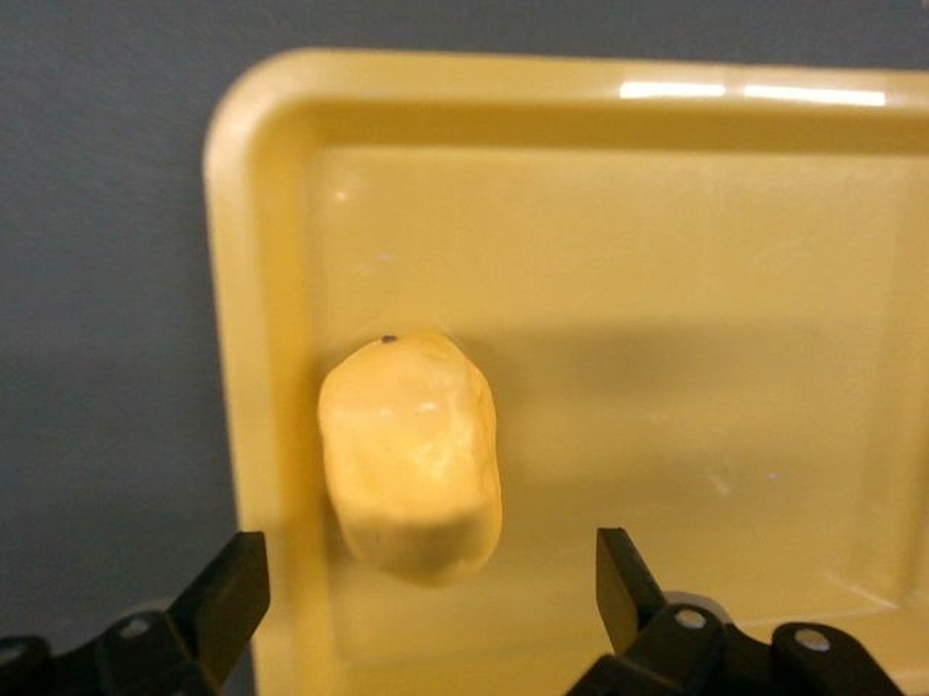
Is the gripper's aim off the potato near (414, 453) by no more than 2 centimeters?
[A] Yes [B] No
[B] No
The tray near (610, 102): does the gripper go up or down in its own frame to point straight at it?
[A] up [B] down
[A] up
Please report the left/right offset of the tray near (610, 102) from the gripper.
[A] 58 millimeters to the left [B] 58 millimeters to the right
[B] 58 millimeters to the right
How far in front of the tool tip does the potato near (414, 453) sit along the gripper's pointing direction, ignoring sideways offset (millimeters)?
12 millimeters.
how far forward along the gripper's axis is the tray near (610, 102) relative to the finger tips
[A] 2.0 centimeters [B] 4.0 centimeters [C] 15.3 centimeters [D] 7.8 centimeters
[B] 4.0 centimeters
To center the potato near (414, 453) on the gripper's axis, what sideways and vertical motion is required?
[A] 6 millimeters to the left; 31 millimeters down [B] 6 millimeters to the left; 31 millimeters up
[B] 6 millimeters to the left; 31 millimeters up
